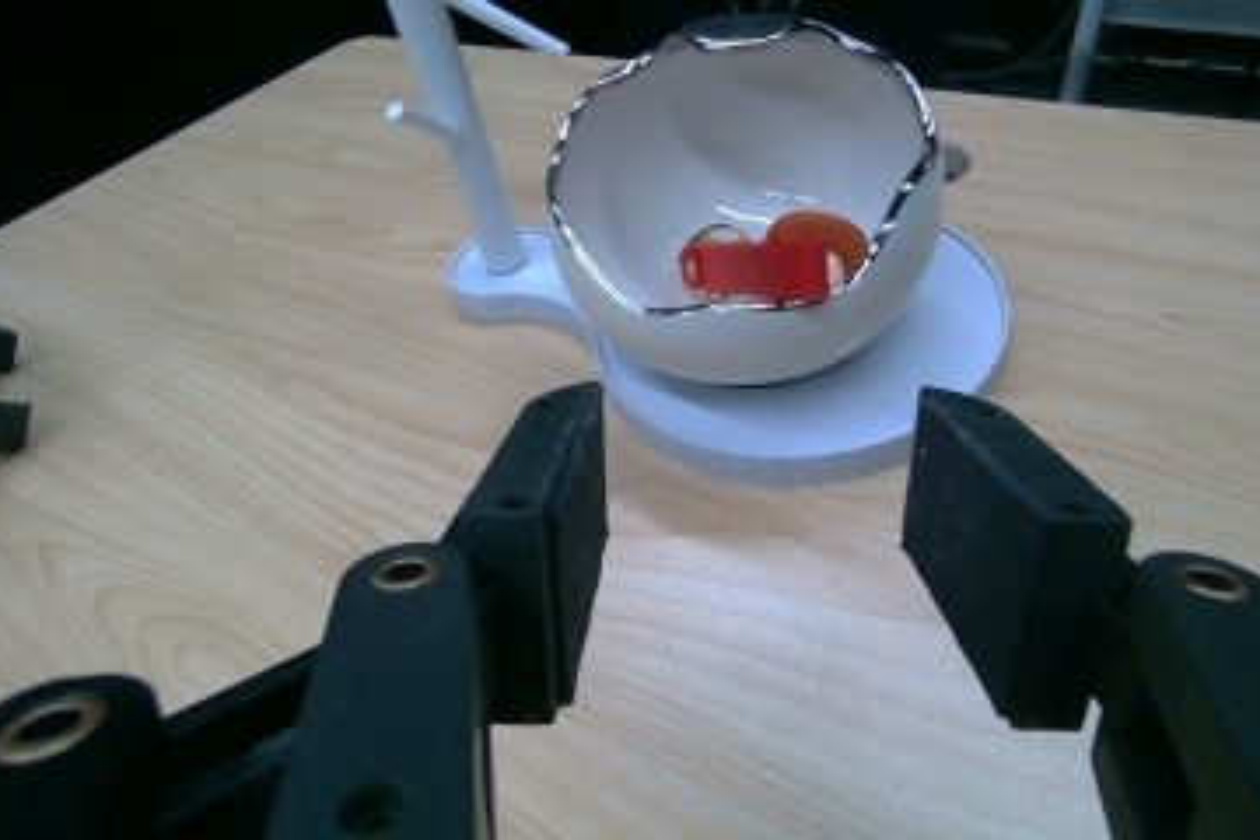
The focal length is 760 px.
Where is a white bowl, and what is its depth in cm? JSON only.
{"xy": [764, 120], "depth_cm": 30.3}
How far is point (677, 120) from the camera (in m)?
0.305
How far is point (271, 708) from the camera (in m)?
0.067
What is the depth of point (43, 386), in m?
0.373
